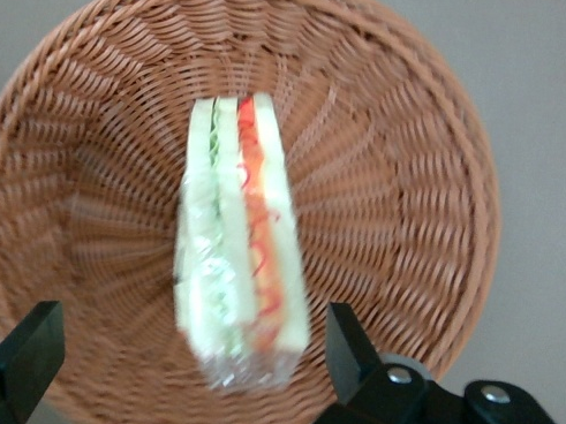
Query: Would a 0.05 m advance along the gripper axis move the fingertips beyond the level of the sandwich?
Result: yes
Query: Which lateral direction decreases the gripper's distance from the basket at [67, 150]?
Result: left
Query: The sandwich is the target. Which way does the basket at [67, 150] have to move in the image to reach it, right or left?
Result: right
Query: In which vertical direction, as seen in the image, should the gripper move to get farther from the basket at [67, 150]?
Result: down
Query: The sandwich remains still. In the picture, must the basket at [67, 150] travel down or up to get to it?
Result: down
